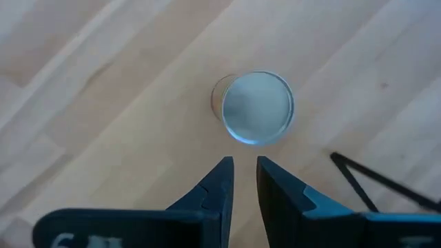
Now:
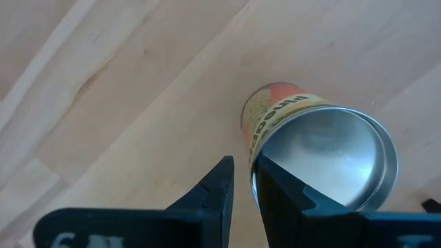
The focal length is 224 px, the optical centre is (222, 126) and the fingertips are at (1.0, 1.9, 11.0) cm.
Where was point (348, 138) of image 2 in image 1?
[275, 105]
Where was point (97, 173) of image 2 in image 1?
[98, 146]
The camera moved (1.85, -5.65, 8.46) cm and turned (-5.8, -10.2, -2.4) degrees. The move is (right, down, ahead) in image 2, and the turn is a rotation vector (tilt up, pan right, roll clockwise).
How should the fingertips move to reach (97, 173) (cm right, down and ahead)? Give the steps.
Match in image 1: (98, 146)
Lens distortion: small
Without the rotation = (98, 146) rotated by (5.8, 10.2, 2.4) degrees = (146, 119)
Disparity in y = 119 - 173 = -54 px
Pixels from centre = 119 - 126 = -7 px
Depth = (focal length · move down - pixels from centre · move ahead) / disparity = (224 · (-5.65) - (-7) · 8.46) / (-54) = (-1265.6 - (-59.22)) / (-54) = -1206.38 / (-54) = 22.3 cm
Right of the camera = (x - centre x) · depth / focal length = (97 - 222) · 22.3 / 224 = -12.4 cm
Down from the camera = (y - centre y) · depth / focal length = (173 - 126) · 22.3 / 224 = 4.7 cm
From the fingertips = (right, down, depth) - fingertips = (-12.4, 4.7, 22.3) - (1.0, 1.9, 11.0) = (-13.4, 2.8, 11.3) cm
Between the fingers? no
